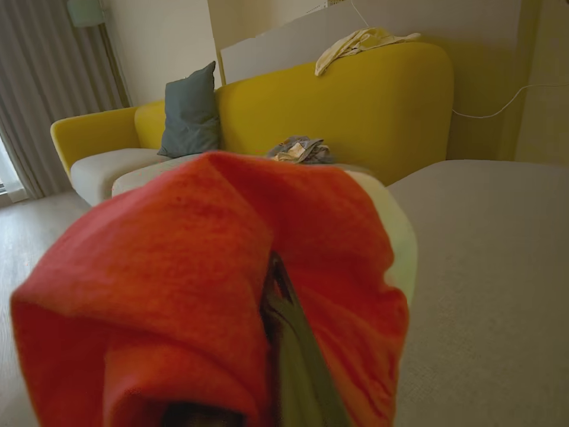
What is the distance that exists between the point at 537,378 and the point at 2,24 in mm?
3618

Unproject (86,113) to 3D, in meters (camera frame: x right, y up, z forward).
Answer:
(-1.948, 0.989, 2.699)

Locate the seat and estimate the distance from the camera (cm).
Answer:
[516,267], 35.8 cm

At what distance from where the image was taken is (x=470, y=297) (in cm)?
32.1

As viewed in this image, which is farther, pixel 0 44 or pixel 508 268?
pixel 0 44

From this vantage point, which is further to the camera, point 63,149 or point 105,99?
point 105,99

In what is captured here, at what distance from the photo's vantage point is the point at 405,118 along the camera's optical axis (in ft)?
2.764

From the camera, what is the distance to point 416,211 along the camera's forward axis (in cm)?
52.7

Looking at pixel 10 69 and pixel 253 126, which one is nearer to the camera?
pixel 253 126

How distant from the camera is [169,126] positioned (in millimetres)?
1505

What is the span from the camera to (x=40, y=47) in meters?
2.354

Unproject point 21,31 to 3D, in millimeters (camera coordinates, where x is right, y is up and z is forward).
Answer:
(-2264, 1584, 2239)

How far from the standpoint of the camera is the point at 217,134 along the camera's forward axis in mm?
1411

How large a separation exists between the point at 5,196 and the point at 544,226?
3502 mm

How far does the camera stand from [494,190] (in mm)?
566

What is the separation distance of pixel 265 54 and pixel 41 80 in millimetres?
2359

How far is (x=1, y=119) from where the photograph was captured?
225.4cm

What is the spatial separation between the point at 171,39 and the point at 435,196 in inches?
86.07
